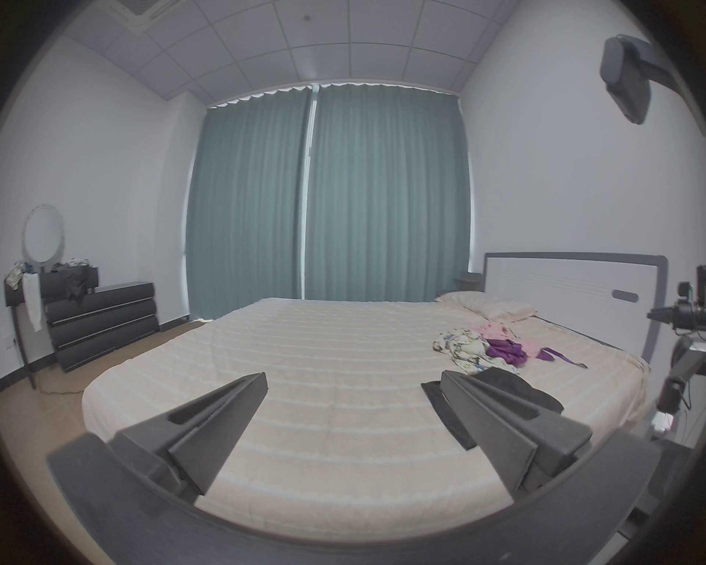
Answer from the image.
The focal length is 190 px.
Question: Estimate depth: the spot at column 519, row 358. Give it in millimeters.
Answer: Roughly 501 mm

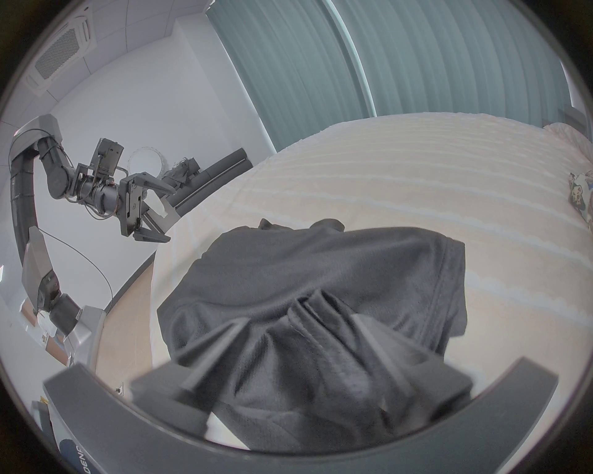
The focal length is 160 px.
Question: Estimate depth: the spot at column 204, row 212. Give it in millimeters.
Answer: Roughly 523 mm

